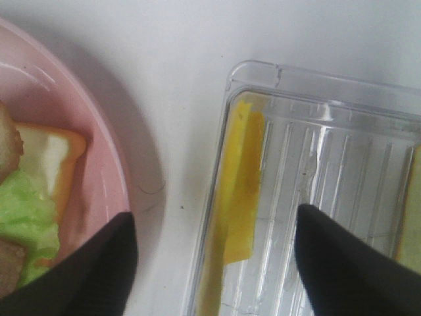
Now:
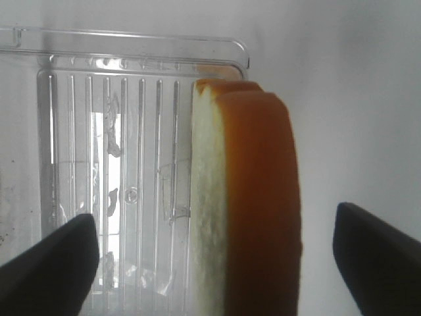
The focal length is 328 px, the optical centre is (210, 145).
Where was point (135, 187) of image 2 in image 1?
hidden
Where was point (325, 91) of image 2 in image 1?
out of view
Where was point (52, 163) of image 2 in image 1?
hidden
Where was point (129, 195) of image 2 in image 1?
hidden
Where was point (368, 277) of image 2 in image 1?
on the gripper
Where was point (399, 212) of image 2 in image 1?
out of view
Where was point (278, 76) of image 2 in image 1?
out of view
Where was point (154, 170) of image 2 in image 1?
hidden
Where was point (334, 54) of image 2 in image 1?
out of view
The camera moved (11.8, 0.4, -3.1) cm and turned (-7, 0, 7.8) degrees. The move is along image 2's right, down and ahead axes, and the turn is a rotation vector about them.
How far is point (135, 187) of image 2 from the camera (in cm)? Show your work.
Same point in image 1: hidden, so can't triangulate
Estimated depth ≈ 22.3 cm
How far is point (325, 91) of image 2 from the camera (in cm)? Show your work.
Same point in image 1: out of view, so can't triangulate
Estimated depth ≈ 21.6 cm
